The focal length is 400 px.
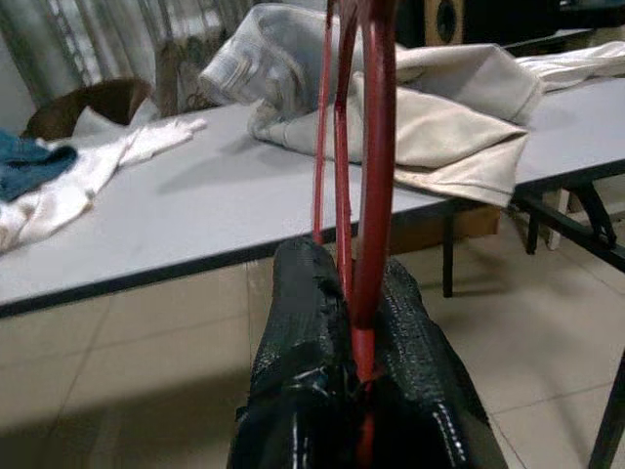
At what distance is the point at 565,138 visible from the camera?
429mm

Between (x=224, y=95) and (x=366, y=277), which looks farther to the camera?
(x=224, y=95)

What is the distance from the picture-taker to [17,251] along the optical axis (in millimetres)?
419

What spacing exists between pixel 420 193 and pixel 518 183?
89 millimetres

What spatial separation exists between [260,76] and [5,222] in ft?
1.113

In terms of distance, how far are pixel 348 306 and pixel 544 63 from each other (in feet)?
2.259

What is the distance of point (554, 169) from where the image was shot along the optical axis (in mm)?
372

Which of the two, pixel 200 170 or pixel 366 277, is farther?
pixel 200 170

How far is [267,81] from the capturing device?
1.721 ft

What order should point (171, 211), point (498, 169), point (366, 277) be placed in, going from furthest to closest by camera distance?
point (171, 211), point (498, 169), point (366, 277)

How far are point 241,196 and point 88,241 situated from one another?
0.546ft

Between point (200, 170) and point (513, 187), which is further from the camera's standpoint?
point (200, 170)

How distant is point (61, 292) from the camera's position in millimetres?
335

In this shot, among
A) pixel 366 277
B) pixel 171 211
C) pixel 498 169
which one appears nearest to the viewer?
pixel 366 277

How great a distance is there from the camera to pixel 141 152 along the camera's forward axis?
0.664 meters

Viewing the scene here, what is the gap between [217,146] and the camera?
0.651m

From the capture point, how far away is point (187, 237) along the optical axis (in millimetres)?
381

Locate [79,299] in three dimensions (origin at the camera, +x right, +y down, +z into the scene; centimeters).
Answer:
(-20.2, 5.9, 33.9)

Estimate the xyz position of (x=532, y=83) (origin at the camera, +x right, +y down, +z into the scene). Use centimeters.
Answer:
(25.9, -17.4, 45.8)

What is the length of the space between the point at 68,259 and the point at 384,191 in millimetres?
414

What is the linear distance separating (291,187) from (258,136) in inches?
8.70

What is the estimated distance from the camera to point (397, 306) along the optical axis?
0.067 m

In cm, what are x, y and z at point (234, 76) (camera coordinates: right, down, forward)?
(-9.9, -19.7, 49.8)
